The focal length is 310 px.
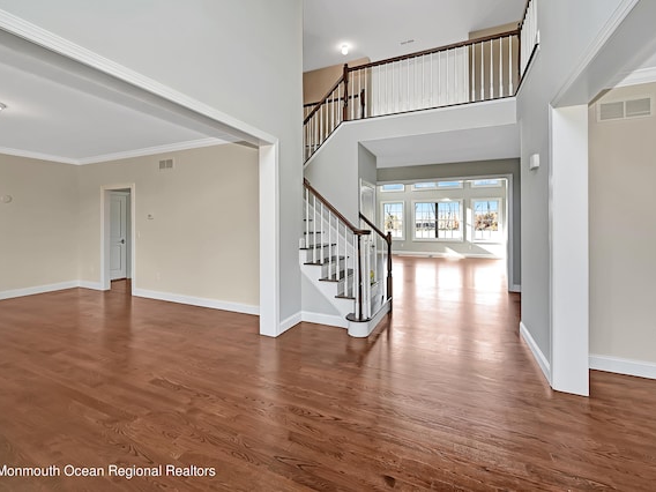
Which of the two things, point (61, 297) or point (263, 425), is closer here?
point (263, 425)

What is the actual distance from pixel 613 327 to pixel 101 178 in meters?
8.52

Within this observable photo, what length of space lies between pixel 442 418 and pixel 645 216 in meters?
2.55

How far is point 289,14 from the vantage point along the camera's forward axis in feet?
13.5

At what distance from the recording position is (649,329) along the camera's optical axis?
113 inches

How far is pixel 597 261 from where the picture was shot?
3.00m

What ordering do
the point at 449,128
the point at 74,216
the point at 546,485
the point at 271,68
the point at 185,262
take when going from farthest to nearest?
the point at 74,216, the point at 185,262, the point at 449,128, the point at 271,68, the point at 546,485

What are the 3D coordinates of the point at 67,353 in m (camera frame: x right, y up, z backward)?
(-2.81, -1.16, -3.31)

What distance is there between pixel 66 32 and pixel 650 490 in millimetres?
4018

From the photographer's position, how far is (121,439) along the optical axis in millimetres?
2003

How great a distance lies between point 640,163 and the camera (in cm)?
286

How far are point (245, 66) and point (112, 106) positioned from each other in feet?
5.79

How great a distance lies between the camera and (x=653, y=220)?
112 inches

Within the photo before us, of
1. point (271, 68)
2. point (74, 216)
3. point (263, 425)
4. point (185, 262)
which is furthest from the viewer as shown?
point (74, 216)

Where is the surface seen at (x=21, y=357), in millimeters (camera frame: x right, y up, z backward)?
(-3210, -1165, -3194)

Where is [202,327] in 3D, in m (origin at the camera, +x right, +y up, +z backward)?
(-1.73, -1.12, -4.26)

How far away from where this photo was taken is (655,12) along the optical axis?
1.44 meters

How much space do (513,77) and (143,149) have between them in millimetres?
7010

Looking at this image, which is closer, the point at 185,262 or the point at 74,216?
the point at 185,262

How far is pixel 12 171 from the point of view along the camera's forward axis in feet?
19.0

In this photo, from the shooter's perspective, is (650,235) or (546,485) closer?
(546,485)

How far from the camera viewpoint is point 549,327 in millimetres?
2826

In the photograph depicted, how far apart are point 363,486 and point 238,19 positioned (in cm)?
402
